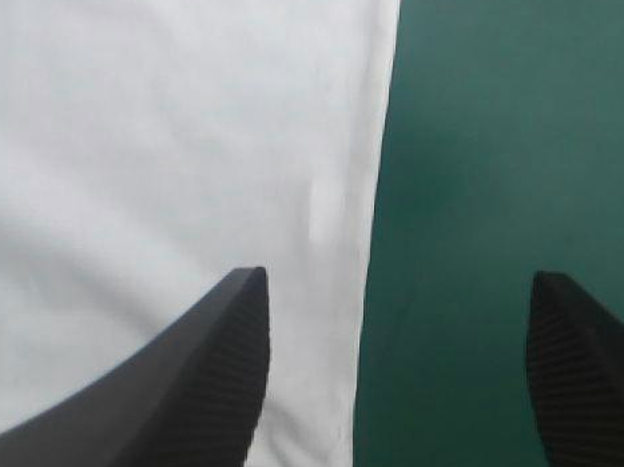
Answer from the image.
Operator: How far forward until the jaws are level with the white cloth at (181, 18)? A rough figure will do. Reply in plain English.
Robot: It's 0.12m.
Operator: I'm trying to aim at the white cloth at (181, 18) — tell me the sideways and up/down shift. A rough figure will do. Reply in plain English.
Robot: Approximately 0.07m left and 0.03m up.
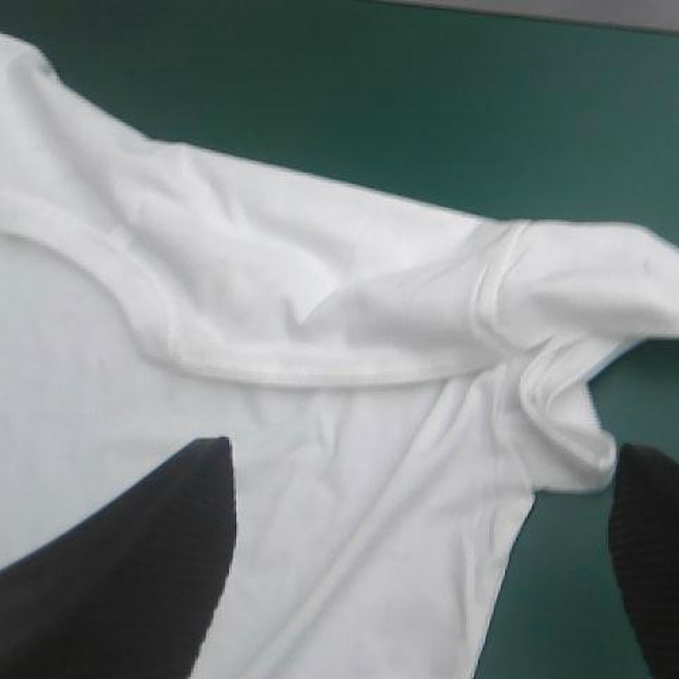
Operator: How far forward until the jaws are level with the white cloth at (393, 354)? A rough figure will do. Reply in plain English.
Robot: It's 0.23m.
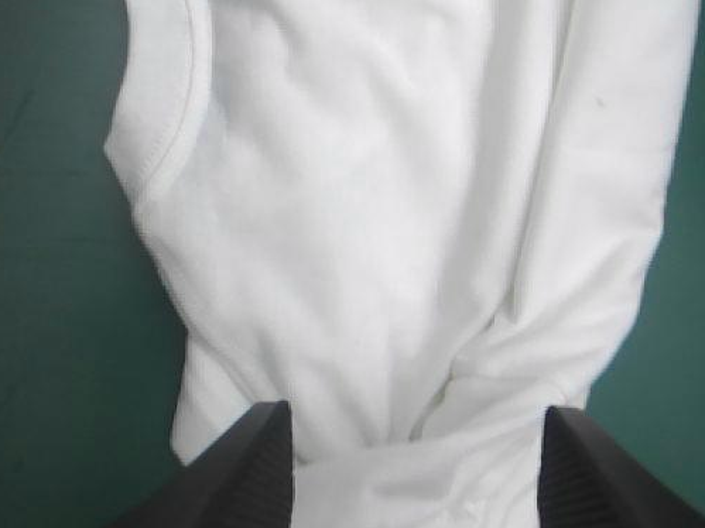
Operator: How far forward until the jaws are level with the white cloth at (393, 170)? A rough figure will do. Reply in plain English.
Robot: It's 0.17m.
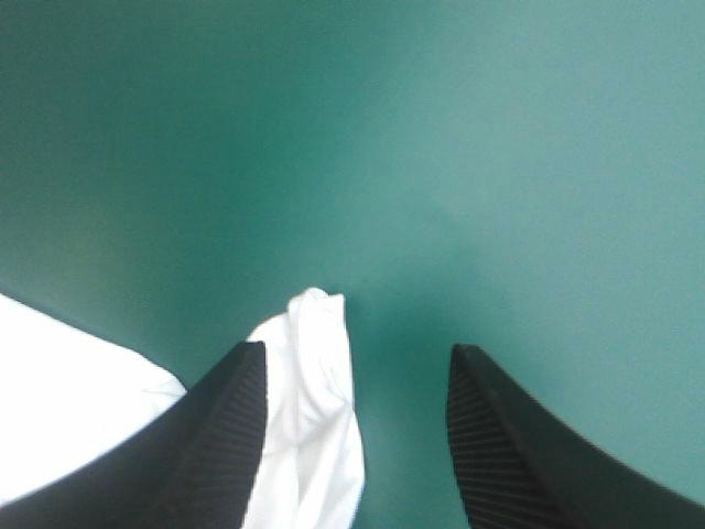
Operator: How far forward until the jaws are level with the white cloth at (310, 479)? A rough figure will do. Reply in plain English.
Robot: It's 0.06m.
